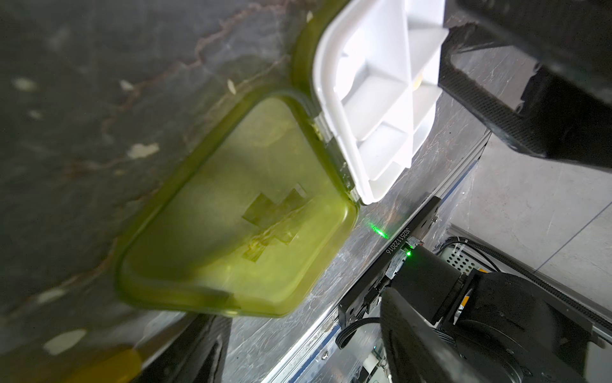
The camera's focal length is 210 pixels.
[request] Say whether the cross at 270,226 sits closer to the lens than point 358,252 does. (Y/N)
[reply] Y
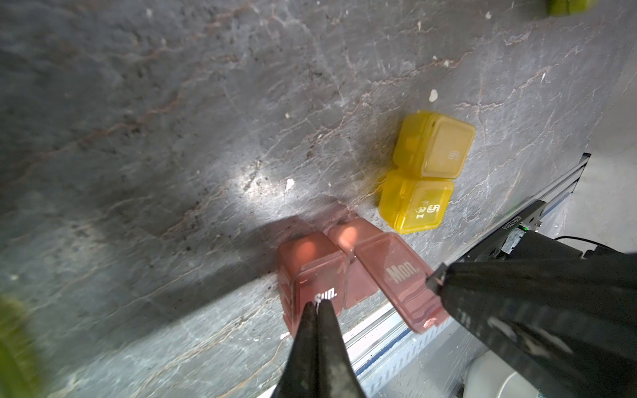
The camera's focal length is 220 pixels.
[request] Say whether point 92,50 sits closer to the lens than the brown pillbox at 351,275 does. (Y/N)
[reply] Y
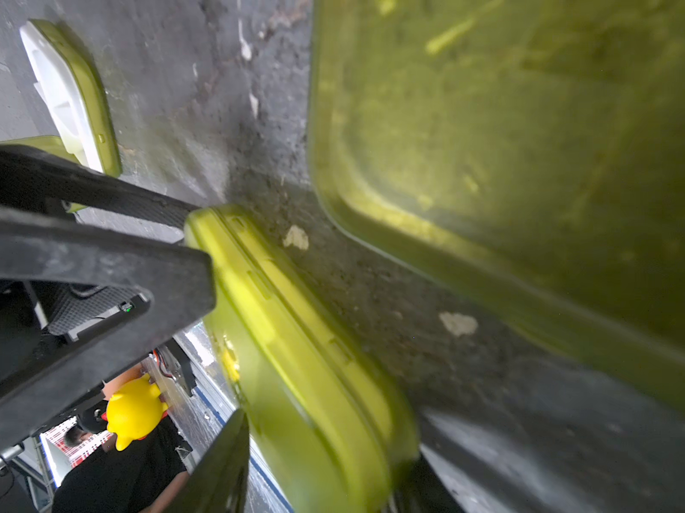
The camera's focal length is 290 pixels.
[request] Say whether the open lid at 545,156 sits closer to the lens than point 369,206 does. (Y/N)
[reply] Y
